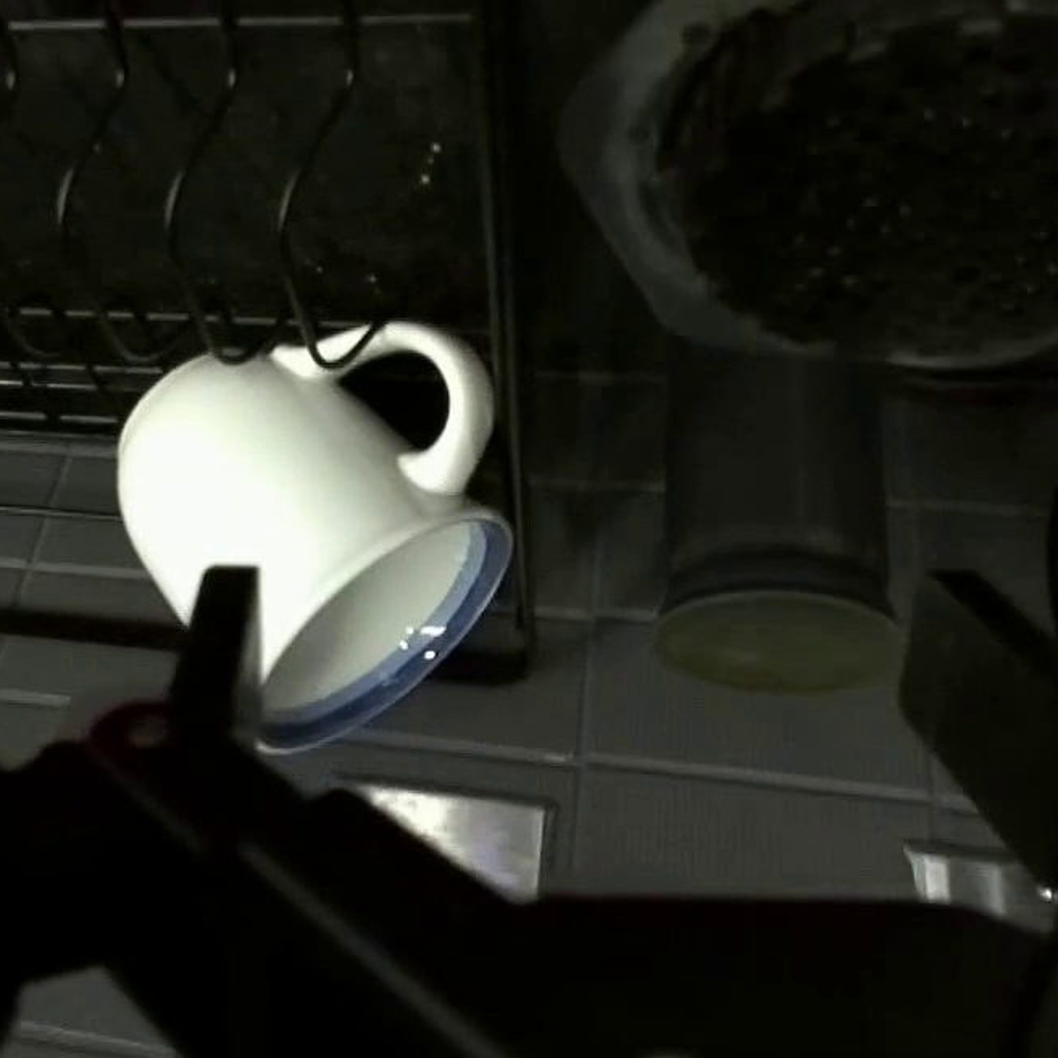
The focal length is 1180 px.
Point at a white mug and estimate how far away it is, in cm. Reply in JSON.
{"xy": [273, 479], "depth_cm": 31.3}
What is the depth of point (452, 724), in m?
0.364
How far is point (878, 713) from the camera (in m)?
0.346
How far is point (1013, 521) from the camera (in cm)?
36.8
